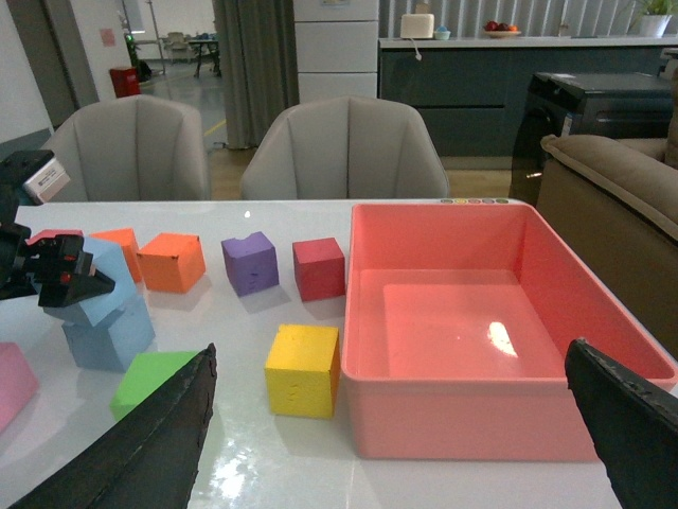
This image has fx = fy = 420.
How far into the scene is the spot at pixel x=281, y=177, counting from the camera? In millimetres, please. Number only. 1013
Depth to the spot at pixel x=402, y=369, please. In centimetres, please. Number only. 45.7
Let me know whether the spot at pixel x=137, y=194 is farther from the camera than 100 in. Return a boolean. false
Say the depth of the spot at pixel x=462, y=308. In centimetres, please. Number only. 54.7
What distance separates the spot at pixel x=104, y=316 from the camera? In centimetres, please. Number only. 42.3
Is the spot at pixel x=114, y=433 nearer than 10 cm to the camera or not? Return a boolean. true
